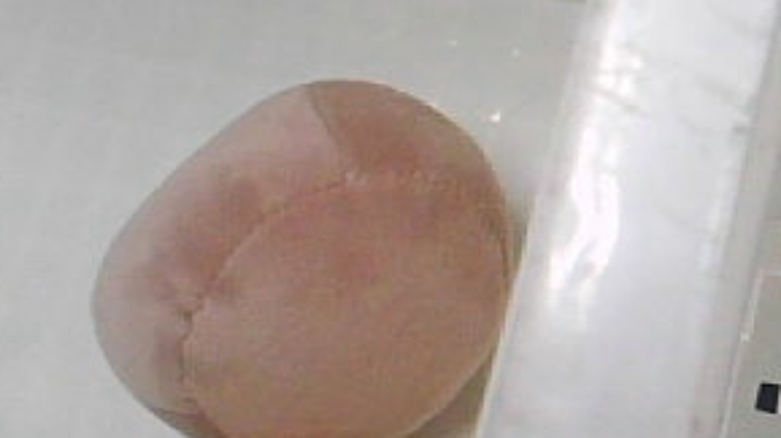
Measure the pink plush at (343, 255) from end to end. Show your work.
Real span ≈ 9.2 cm
Opposite edges: (174, 425), (467, 132)
Apparent span = √((467 - 174)² + (425 - 132)²) = 414 px
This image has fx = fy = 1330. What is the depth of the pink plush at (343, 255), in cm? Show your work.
Distance = focal length · real span / apparent span = 1330 · 9.2 / 414 = 29.6 cm
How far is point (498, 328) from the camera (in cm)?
29.8
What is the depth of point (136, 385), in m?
0.29
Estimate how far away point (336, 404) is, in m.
0.28
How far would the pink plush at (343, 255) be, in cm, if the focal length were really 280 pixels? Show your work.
Distance = focal length · real span / apparent span = 280 · 9.2 / 414 = 6.2 cm
